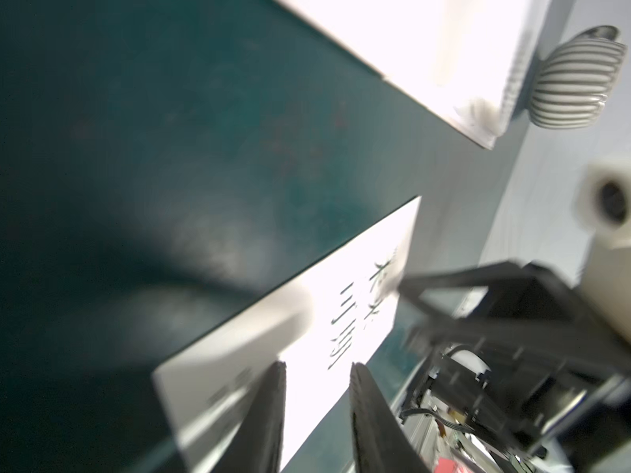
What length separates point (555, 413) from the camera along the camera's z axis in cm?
13.3

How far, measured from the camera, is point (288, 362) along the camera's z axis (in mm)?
102

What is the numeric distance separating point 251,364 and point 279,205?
49 millimetres

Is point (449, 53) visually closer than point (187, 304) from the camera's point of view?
No

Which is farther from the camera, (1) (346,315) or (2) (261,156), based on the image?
(1) (346,315)

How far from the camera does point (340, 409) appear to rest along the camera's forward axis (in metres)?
0.167

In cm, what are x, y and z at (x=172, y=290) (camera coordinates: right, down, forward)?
(-3.1, 1.1, 5.7)

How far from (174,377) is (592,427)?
0.191 m

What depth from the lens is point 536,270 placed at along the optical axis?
0.167 m

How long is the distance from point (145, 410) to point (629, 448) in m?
0.203

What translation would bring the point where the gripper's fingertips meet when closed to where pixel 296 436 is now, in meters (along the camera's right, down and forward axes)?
(-0.011, 0.041, 0.032)

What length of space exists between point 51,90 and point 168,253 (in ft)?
0.095

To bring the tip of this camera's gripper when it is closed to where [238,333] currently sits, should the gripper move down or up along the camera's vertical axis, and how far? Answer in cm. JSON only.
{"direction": "up", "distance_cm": 2.2}

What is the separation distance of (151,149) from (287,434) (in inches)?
4.88

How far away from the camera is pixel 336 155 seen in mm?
84

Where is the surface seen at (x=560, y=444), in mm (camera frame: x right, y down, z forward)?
(122, 96, 131)

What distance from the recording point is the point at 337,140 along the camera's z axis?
0.269 feet

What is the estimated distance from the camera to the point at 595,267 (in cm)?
13.7

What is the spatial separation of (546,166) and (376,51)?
64.6 cm

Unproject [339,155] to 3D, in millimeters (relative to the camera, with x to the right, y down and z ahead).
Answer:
(8, -25, 85)

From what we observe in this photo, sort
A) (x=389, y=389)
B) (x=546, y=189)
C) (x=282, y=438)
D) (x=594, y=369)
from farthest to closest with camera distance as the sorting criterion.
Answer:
(x=546, y=189)
(x=389, y=389)
(x=594, y=369)
(x=282, y=438)

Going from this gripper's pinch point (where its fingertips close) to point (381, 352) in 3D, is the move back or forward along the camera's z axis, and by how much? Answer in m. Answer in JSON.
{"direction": "forward", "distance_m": 0.104}

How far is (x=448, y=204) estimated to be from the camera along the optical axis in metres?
0.218

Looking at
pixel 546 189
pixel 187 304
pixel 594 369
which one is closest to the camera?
pixel 187 304

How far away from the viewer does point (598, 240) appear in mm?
133

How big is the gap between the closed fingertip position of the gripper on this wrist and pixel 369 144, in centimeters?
8.2

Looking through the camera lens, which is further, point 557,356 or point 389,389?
point 389,389
